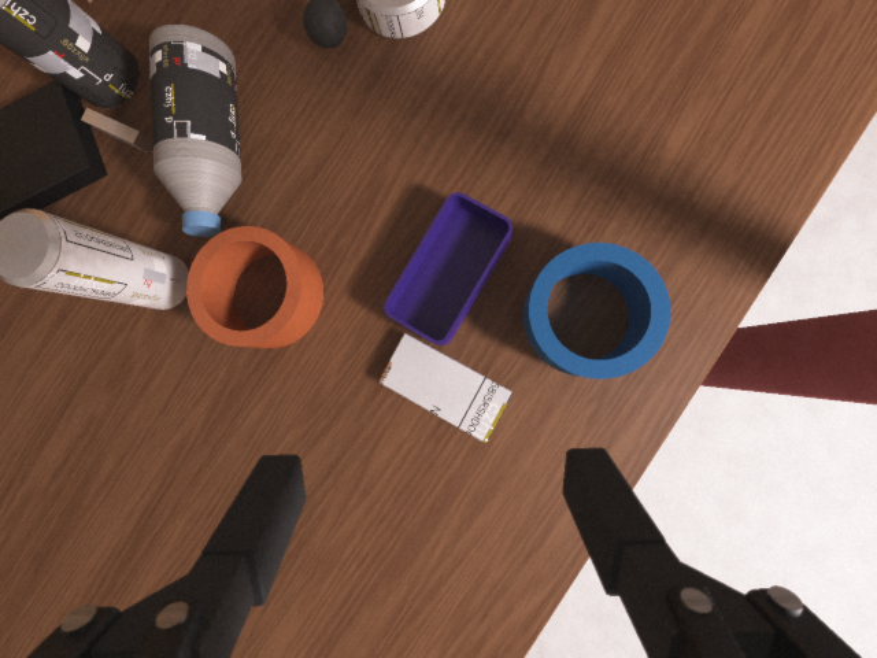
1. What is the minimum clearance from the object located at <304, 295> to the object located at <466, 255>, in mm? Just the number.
66
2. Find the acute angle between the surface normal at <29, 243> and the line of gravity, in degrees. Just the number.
0
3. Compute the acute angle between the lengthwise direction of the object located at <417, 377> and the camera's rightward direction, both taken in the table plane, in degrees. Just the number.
29
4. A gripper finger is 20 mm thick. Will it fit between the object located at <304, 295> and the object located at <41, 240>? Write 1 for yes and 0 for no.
1
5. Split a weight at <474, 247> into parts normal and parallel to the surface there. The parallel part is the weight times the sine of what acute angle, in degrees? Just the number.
0
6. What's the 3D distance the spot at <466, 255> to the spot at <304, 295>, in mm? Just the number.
145
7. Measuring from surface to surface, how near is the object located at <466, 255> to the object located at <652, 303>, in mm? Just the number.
37
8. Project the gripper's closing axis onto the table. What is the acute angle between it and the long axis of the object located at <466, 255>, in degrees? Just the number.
58
